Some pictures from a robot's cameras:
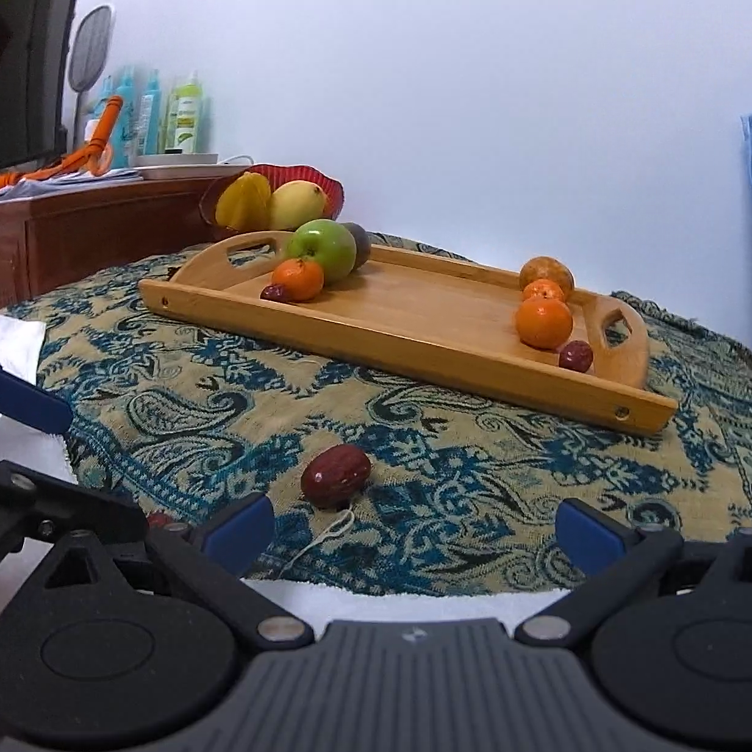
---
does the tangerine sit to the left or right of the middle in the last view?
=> Right
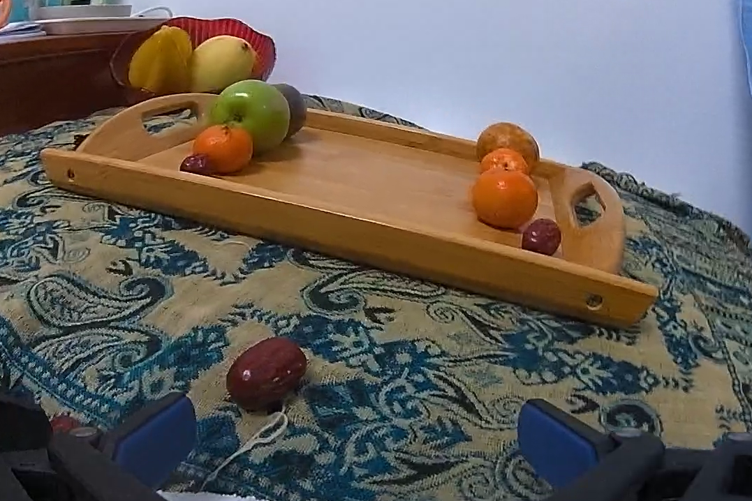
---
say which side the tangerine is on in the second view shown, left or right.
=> Right
